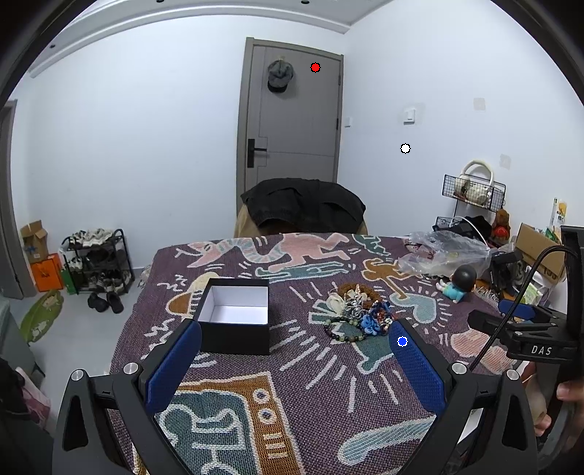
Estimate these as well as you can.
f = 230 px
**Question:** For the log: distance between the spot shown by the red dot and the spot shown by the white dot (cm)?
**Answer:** 112.8 cm.

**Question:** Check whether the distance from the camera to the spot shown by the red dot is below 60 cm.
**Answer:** No.

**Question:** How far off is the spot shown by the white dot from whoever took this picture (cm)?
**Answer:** 111.9 cm.

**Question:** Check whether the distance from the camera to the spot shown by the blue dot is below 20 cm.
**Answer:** Yes.

